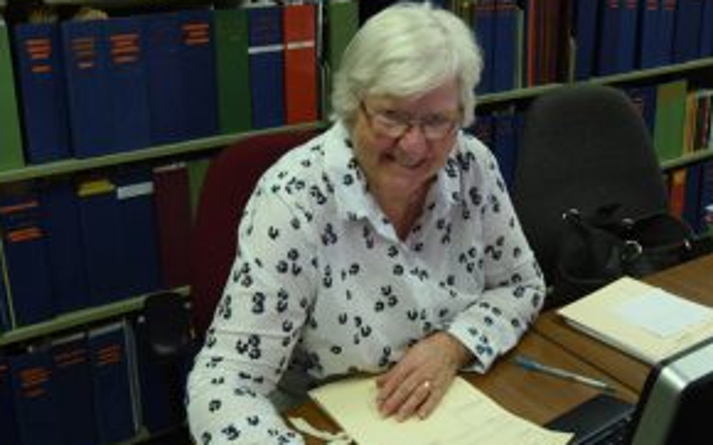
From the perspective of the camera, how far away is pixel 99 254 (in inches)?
87.8

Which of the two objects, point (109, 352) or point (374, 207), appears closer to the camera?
point (374, 207)

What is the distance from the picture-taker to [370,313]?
142 centimetres

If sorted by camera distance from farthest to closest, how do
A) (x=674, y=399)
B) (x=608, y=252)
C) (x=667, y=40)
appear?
(x=667, y=40), (x=608, y=252), (x=674, y=399)

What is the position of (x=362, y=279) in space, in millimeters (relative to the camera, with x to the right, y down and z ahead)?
(12, 91, 1425)

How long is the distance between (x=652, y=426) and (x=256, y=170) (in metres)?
1.29

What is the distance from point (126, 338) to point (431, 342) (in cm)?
117

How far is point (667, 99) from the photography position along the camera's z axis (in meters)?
3.34

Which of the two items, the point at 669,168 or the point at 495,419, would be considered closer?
the point at 495,419

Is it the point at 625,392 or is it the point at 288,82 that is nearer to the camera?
the point at 625,392

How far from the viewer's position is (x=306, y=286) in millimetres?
1363

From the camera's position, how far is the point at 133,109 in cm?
216

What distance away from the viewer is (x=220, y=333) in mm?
1289

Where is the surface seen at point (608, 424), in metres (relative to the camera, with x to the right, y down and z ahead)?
(0.35, 0.28, 1.21)

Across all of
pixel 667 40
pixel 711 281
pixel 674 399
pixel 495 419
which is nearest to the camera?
pixel 674 399

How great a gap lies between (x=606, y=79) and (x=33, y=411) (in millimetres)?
2107

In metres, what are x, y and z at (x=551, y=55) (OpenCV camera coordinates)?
(0.66, -0.57, 2.92)

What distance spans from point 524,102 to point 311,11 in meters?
0.93

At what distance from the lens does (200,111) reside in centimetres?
226

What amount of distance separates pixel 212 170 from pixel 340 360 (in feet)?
1.76

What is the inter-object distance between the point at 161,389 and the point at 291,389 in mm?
1020

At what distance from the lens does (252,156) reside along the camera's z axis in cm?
176

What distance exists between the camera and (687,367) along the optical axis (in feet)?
1.75
